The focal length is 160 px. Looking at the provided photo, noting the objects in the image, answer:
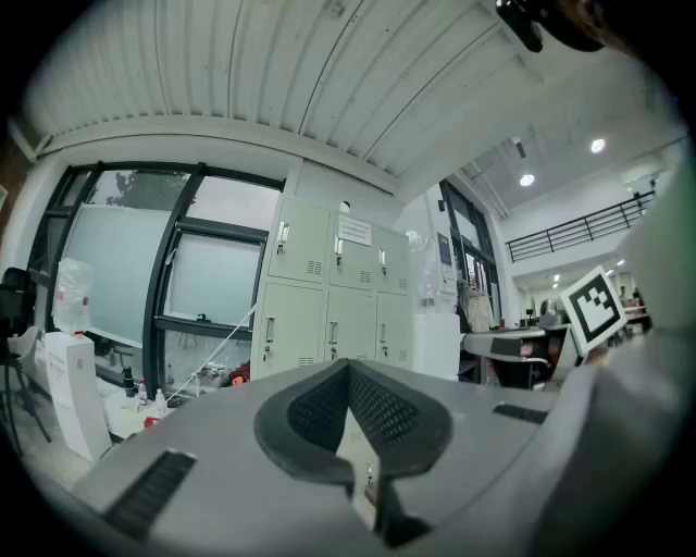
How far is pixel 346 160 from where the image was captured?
59.18 inches

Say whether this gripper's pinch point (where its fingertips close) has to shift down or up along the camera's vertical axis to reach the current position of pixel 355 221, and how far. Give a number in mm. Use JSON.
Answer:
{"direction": "up", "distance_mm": 399}

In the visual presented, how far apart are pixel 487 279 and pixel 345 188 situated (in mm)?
4458

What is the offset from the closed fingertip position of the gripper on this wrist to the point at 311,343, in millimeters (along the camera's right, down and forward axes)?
(-165, 236, 597)

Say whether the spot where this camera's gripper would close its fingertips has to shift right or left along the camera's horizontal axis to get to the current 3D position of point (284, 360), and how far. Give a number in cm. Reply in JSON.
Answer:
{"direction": "left", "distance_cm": 27.4}

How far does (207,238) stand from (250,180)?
765mm

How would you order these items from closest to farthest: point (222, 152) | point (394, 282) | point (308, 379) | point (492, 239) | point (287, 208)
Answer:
point (308, 379)
point (287, 208)
point (394, 282)
point (222, 152)
point (492, 239)

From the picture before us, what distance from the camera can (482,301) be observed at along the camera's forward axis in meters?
2.34

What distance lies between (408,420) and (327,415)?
0.04 metres

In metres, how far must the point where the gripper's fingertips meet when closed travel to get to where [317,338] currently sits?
0.67

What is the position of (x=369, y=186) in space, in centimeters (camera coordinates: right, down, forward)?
(25.9, -105.9, 172.6)

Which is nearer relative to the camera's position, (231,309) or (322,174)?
(231,309)

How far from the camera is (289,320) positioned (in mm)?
686

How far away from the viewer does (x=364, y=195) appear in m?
1.66

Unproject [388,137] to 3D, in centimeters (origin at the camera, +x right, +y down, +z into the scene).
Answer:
(41.7, -139.9, 130.3)

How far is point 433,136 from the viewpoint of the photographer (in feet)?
3.91

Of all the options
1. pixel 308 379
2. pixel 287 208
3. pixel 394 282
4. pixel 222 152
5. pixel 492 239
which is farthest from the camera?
pixel 492 239

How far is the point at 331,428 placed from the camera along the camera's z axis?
7.7 centimetres

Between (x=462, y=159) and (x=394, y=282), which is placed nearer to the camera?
(x=394, y=282)

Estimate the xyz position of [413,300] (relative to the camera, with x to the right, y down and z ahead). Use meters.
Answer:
(0.467, 0.150, 1.091)

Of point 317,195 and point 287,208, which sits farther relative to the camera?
point 317,195

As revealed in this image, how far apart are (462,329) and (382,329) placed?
177.5 cm

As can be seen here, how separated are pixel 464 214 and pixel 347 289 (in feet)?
15.57

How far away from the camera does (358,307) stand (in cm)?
85.0

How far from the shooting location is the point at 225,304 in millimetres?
1167

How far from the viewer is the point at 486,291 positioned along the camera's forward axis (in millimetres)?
3495

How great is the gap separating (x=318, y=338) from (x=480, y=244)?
5.17m
